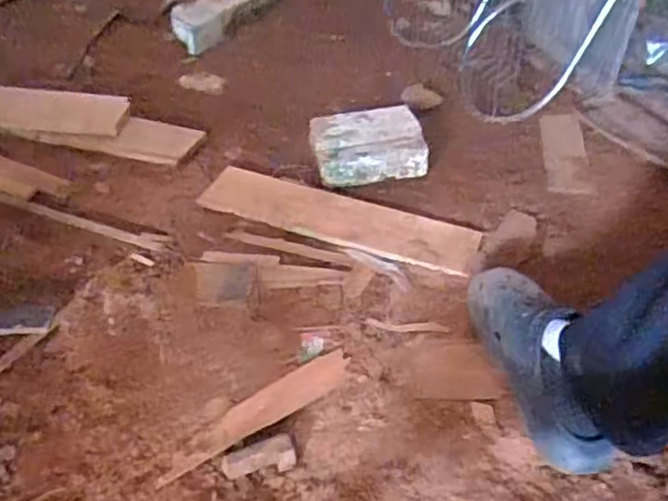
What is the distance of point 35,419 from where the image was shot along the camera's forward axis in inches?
28.78

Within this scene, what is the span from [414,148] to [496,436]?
48.3 cm

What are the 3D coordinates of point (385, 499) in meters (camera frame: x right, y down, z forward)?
(0.052, 0.243, 0.653)

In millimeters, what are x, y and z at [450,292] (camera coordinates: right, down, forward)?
(156, 56, 872)

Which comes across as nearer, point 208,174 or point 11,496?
point 11,496

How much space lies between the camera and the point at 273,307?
843 mm

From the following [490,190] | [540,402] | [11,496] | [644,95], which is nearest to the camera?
[11,496]

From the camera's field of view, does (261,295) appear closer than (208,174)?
Yes

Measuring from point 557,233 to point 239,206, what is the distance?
0.48 m

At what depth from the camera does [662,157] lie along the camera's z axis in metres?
1.17

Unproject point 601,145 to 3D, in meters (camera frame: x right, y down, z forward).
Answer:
(0.493, -0.194, 1.185)

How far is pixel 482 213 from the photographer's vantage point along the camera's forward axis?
3.330 feet

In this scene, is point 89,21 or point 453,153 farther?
point 89,21

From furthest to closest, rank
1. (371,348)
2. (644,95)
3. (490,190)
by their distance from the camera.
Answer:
(644,95) → (490,190) → (371,348)

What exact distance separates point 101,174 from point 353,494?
68.7cm

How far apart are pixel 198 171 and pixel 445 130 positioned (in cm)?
44.2

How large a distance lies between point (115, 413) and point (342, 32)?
46.19 inches

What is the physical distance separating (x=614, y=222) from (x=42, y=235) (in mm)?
847

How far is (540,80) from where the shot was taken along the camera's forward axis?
4.875 ft

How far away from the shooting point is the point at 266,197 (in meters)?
1.01

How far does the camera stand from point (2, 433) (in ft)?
2.34

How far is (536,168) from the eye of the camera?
1.11 m

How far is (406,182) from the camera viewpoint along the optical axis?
1052 mm
